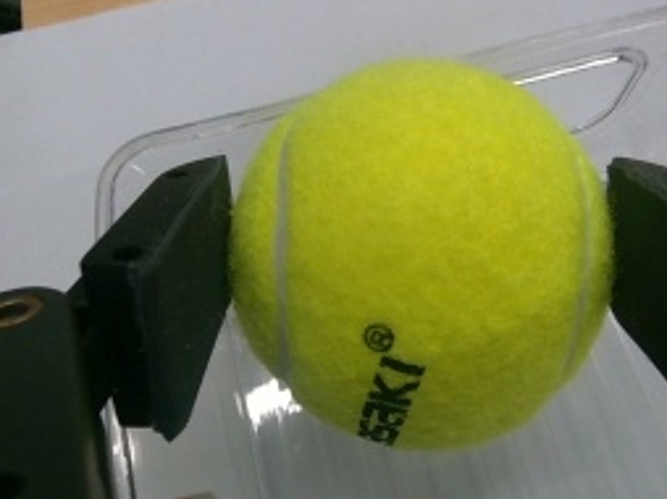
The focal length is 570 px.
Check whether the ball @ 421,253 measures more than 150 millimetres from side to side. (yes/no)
no

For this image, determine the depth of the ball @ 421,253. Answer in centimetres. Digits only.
8.3

